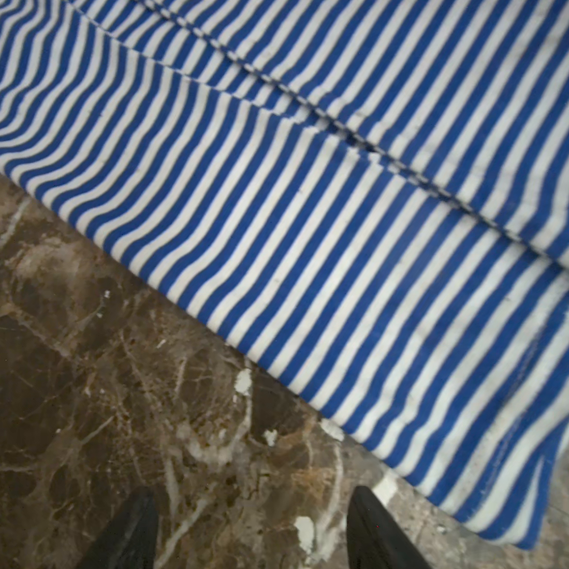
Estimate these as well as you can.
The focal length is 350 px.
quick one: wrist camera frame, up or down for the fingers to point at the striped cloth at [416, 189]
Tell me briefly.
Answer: Looks like up.
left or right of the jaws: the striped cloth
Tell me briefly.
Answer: It's right for the striped cloth.
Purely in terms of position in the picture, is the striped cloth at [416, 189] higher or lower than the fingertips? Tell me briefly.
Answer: In the picture, the striped cloth at [416, 189] appears higher than the fingertips.
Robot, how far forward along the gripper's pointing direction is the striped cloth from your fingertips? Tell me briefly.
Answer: Around 7.9 centimetres to go.
